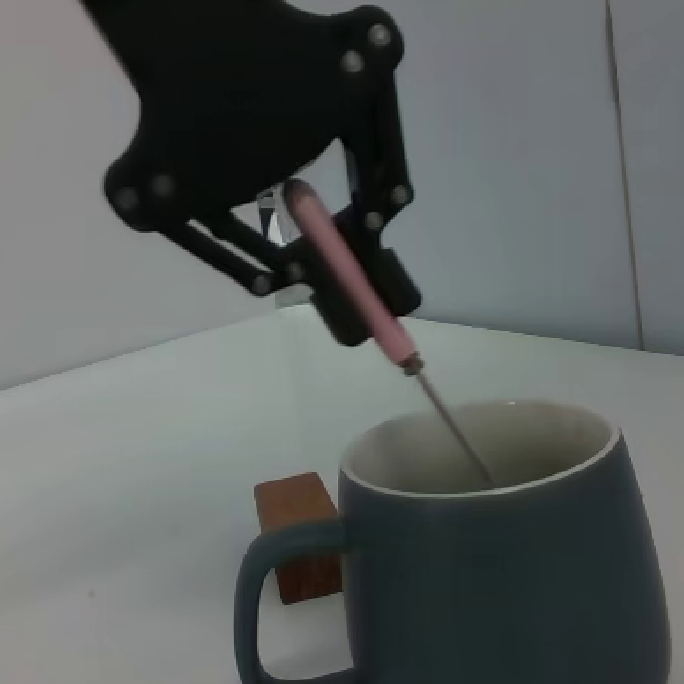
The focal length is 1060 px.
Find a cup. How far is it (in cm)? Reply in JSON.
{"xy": [508, 610], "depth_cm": 27.8}
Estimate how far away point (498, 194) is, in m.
0.762
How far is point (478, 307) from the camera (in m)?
0.814
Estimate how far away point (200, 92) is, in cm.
30.2
